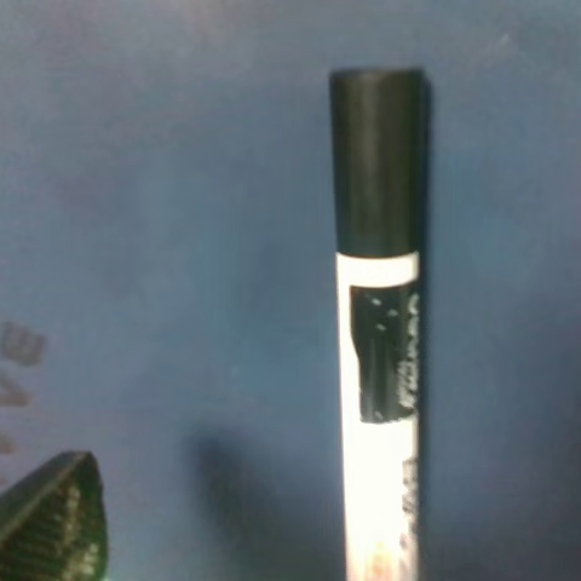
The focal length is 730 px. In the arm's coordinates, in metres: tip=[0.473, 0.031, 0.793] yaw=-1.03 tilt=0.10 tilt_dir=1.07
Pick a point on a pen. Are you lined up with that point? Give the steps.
Pen: at (378, 315)
Going straight down, the gripper lands at: (380, 422)
Error right in the picture ≈ -0.001 m
Error up in the picture ≈ 0.022 m
Picture right, in the arm's axes = (cos(yaw), sin(yaw)) = (cos(-1.03), sin(-1.03)) = (0.515, -0.857)
Picture up, in the arm's axes = (-sin(yaw), cos(yaw)) = (0.857, 0.515)
Move = error right * picture right + error up * picture up = -0.001 * (0.515, -0.857) + 0.022 * (0.857, 0.515) = (0.018, 0.012) m
Goal = tip + move = (0.473, 0.031) + (0.018, 0.012) = (0.491, 0.043) m
Length of the move = sqrt(0.018^2 + 0.012^2) = 0.022 m
Lined up (within 0.02 m)? 0.022 >= 0.02, so no
